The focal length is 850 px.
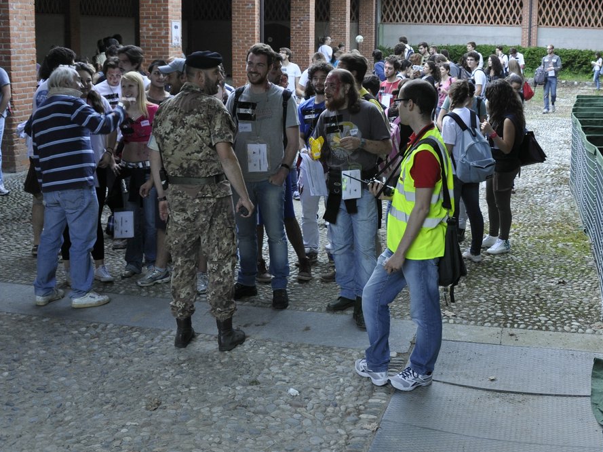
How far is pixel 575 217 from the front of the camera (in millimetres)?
10001

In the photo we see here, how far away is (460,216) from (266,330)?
3.30m

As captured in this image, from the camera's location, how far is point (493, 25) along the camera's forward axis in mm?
33719

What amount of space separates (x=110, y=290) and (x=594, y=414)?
4.23 meters

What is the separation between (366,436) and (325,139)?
92.0 inches

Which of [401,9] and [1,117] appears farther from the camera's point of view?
[401,9]

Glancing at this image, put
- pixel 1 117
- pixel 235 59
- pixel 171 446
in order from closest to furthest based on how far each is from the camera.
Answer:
pixel 171 446 → pixel 1 117 → pixel 235 59

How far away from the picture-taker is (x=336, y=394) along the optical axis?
5067 mm

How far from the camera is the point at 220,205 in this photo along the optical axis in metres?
5.67

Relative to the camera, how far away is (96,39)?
2554 centimetres

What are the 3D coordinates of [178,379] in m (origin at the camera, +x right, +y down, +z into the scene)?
(-0.73, 0.92, 5.30)

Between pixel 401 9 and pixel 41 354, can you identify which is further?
pixel 401 9

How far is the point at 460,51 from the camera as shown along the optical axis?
1282 inches

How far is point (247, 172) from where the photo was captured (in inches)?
253

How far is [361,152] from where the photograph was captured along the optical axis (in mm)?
5994

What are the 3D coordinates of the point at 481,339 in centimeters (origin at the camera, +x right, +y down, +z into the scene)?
(126, 80, 593)

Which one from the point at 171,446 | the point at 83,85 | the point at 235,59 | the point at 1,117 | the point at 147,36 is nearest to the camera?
the point at 171,446

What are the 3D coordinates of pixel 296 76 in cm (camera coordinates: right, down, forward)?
(-9, -245, 1394)

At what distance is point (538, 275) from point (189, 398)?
12.3 ft

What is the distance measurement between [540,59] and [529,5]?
297 cm

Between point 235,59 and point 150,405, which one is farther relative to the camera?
point 235,59

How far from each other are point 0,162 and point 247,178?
5.56 metres

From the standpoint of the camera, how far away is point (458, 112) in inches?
289
